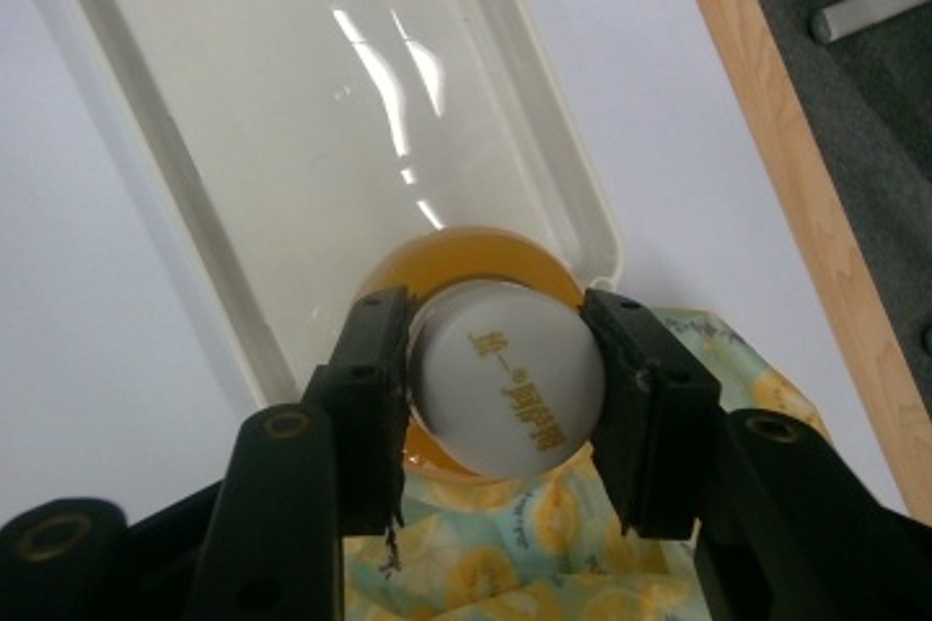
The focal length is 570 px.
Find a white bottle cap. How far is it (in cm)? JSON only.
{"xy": [506, 368], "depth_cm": 8.6}
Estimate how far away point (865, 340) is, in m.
0.428
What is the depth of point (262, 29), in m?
0.293
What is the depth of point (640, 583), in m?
0.283
